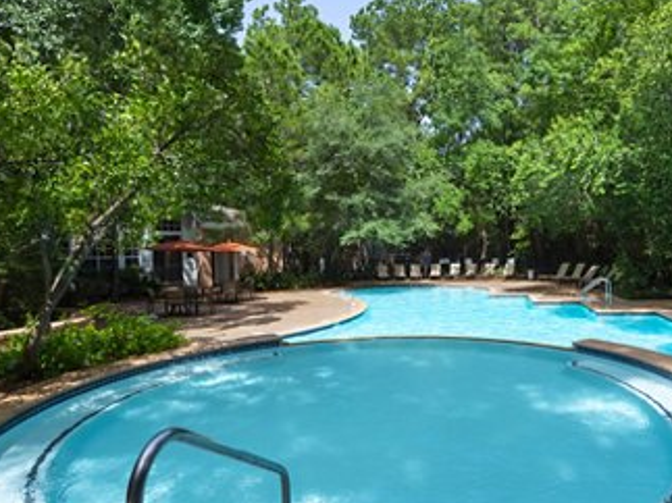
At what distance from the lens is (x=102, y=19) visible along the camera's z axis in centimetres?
1262

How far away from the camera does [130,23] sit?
11.1 meters

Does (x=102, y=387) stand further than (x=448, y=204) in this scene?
No

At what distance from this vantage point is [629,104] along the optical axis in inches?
558

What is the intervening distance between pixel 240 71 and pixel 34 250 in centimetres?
627

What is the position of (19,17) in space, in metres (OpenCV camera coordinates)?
(-6.06, -4.61, 11.80)

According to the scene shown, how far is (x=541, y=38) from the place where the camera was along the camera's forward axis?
22.3 metres

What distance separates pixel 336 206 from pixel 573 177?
9849 mm

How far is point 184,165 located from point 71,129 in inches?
113

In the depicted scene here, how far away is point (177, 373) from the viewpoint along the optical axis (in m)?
9.33

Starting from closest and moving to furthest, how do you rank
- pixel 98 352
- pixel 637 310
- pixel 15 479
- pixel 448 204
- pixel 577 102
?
pixel 15 479 → pixel 98 352 → pixel 637 310 → pixel 577 102 → pixel 448 204

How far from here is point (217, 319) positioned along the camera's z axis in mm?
14535

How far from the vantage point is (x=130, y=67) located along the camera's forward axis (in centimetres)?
1100

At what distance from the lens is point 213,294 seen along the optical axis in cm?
1768

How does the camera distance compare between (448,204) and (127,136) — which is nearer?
(127,136)

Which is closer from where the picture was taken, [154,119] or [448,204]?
[154,119]

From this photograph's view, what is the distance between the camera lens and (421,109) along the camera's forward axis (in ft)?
105

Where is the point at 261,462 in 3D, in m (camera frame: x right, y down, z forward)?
(-0.42, 1.28, 3.20)

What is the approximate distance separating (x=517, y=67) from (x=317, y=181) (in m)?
13.3

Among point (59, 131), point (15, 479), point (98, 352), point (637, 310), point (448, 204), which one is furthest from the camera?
point (448, 204)

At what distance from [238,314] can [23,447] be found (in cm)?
892

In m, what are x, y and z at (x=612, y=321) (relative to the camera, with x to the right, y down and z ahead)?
(7.15, 1.79, 12.12)

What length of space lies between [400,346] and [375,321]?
3.35 m
